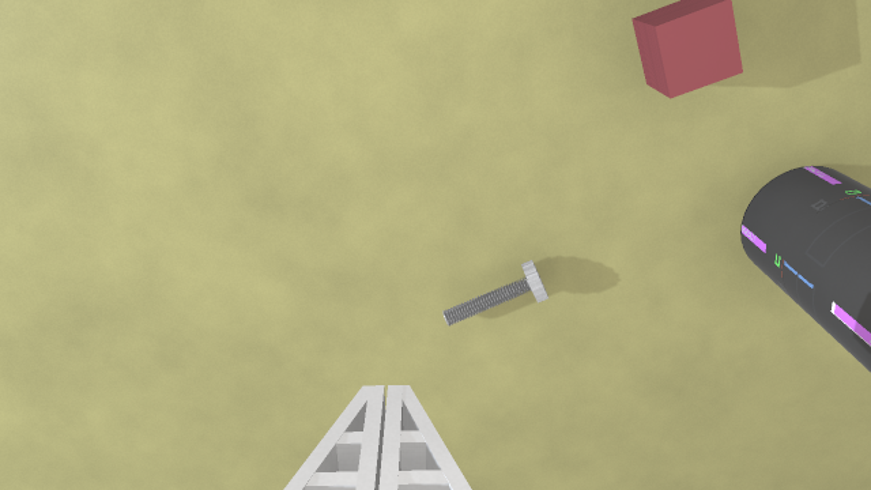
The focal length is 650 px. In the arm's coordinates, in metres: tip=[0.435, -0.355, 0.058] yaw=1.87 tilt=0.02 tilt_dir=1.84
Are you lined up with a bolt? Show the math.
Bolt: pixel (500, 296)
Going straight down, the gripper lands at: (398, 192)
Error right in the picture ≈ 0.045 m
Error up in the picture ≈ -0.046 m
Picture right, in the arm's axes = (cos(yaw), sin(yaw)) = (cos(1.87), sin(1.87)) = (-0.295, 0.956)
Picture up, in the arm's axes = (-sin(yaw), cos(yaw)) = (-0.956, -0.295)
Move = error right × picture right + error up × picture up = 0.045 × (-0.295, 0.956) + (-0.046) × (-0.956, -0.295) = (0.031, 0.057) m
Goal = tip + move = (0.435, -0.355) + (0.031, 0.057) = (0.466, -0.298) m
Length of the move = √(0.031² + 0.057²) = 0.065 m
Lined up (within 0.02 m)? 0.065 ≥ 0.02, so no
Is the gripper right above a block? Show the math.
Block: pixel (687, 45)
Going straight down, the gripper lands at: (398, 192)
Error right in the picture ≈ 0.108 m
Error up in the picture ≈ 0.065 m
Picture right, in the arm's axes = (cos(yaw), sin(yaw)) = (cos(1.87), sin(1.87)) = (-0.295, 0.956)
Picture up, in the arm's axes = (-sin(yaw), cos(yaw)) = (-0.956, -0.295)
Move = error right × picture right + error up × picture up = 0.108 × (-0.295, 0.956) + 0.065 × (-0.956, -0.295) = (-0.094, 0.084) m
Goal = tip + move = (0.435, -0.355) + (-0.094, 0.084) = (0.341, -0.271) m
Length of the move = √((-0.094)² + 0.084²) = 0.126 m
Lined up (within 0.02 m)? 0.126 ≥ 0.02, so no
